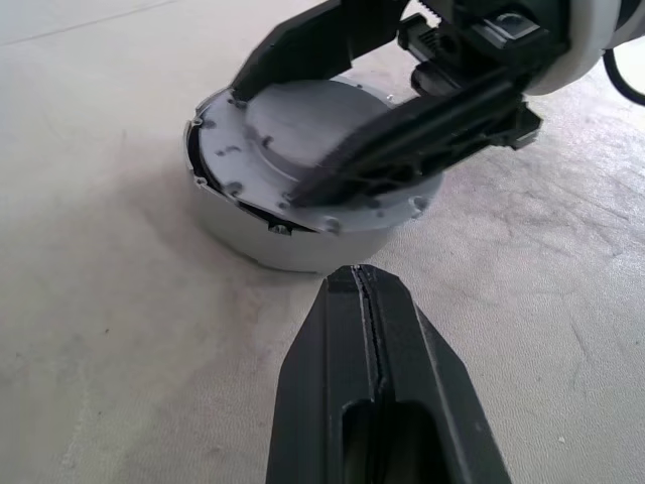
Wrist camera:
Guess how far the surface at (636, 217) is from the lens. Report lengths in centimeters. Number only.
18.9

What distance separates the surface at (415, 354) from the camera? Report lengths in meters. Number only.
0.063

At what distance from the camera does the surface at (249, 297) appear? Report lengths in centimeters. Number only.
12.8

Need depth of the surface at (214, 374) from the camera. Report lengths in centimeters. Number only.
11.0

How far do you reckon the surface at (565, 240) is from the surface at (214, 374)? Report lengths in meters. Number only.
0.153

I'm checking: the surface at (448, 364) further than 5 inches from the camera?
no

